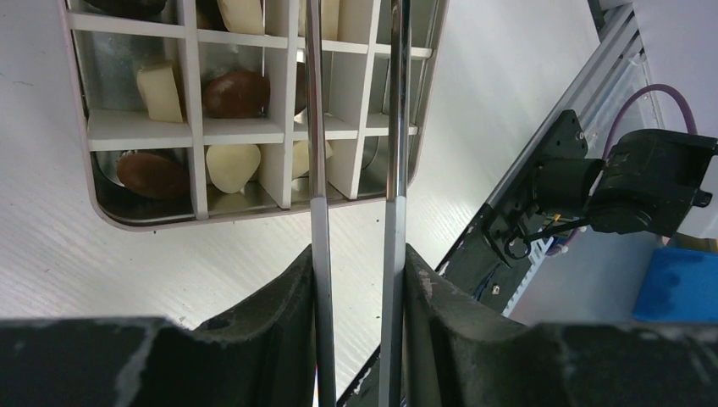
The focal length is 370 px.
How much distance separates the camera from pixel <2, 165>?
7.2 inches
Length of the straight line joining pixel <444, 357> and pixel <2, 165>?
9.1 inches
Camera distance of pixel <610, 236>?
21.2 inches
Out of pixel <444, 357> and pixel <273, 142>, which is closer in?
pixel <444, 357>
